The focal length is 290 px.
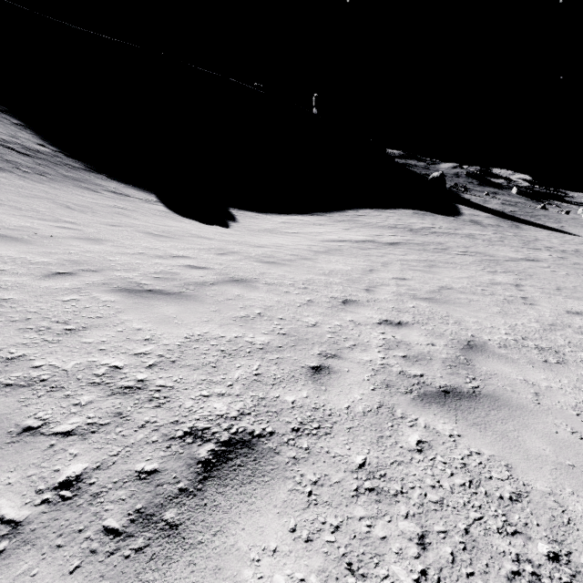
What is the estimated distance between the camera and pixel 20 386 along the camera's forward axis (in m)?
2.11

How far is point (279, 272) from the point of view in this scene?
23.5 feet

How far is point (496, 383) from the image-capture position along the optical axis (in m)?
3.40

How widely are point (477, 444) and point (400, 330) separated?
2.31m

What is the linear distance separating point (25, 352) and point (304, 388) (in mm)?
2441

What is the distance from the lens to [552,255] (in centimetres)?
1861

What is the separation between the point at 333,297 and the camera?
5.82 metres

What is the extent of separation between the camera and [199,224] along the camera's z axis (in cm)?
1504

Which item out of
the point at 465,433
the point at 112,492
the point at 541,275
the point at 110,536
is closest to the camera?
the point at 110,536

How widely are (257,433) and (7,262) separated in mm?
4913

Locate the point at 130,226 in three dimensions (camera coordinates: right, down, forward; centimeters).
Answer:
(-552, -223, 1000)

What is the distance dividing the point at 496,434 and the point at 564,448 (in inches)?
23.2

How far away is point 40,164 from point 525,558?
974 inches

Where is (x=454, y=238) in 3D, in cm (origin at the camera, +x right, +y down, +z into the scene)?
(1212, -397, 2173)

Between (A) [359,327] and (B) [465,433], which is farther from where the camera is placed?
(A) [359,327]

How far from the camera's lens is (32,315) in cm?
309

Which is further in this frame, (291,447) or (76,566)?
(291,447)

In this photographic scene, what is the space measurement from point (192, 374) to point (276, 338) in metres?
1.24

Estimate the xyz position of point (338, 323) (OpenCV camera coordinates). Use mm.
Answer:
(722, 498, 4488)

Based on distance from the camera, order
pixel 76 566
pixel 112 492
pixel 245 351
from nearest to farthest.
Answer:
pixel 76 566 → pixel 112 492 → pixel 245 351

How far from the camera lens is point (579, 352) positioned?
483 cm

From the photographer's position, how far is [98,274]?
4664mm
